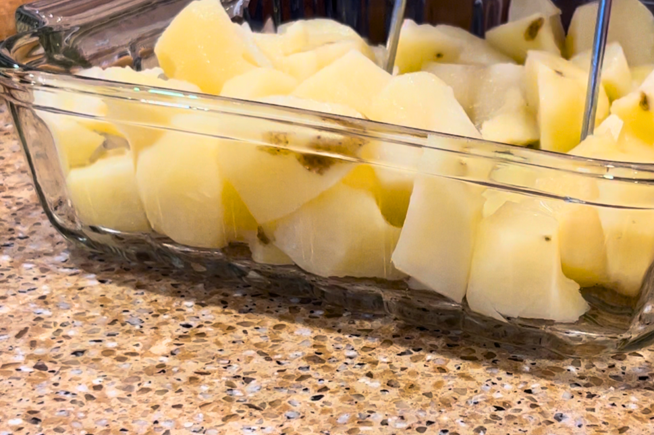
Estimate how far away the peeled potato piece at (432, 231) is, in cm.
45.0
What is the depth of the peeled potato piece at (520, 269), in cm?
44.7
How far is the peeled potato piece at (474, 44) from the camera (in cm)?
57.5
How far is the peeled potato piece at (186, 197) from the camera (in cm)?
47.8
